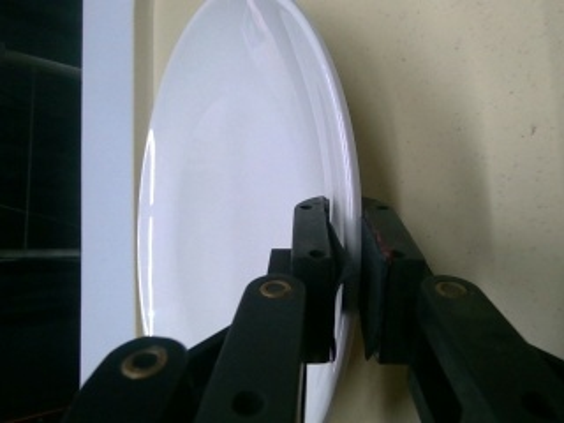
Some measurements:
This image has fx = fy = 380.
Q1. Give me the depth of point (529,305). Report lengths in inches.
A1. 3.5 inches

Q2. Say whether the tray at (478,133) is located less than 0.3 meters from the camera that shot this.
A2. yes

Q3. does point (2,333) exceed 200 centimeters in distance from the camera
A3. no

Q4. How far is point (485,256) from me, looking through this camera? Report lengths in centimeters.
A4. 9.9 centimeters

